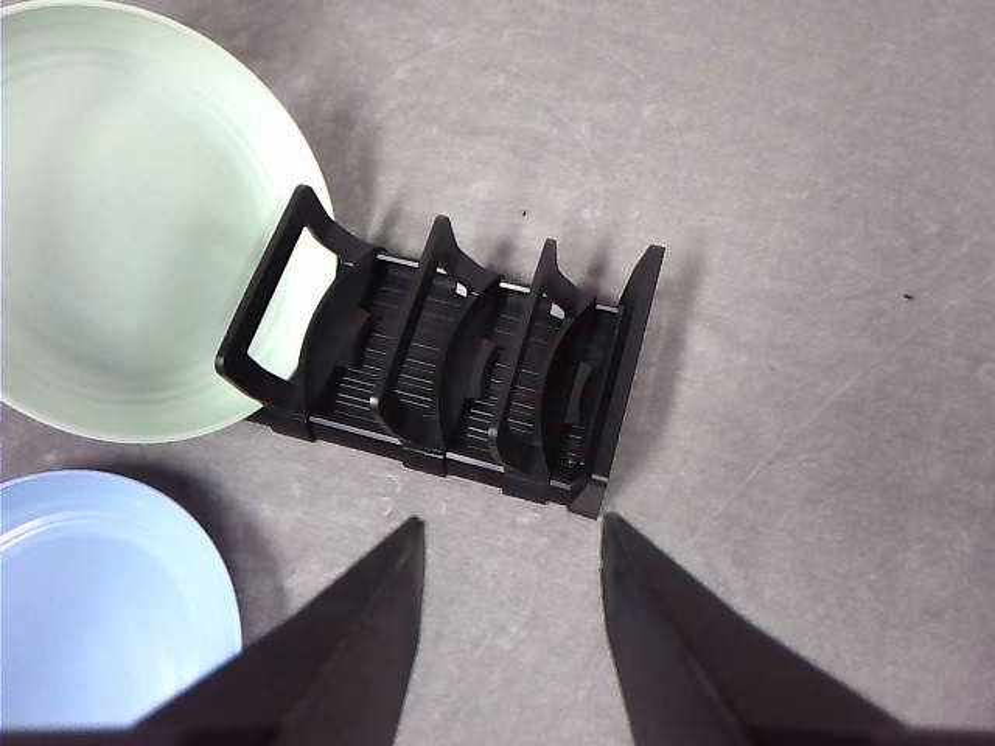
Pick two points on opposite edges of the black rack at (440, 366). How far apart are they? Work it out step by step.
Actual size ≈ 18.3 cm
Opposite edges: (250, 285), (631, 383)
Size in the image = √((631 - 250)² + (383 - 285)²) = 393 px
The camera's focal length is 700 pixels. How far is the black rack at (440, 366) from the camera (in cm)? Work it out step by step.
Distance from the camera = focal length × actual size / size in the image = 700 × 18.3 / 393 = 32.6 cm
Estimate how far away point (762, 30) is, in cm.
47.3
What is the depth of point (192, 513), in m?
0.370
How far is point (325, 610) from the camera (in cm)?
8.9
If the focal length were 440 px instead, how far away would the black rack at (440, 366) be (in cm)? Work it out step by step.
Distance from the camera = focal length × actual size / size in the image = 440 × 18.3 / 393 = 20.5 cm
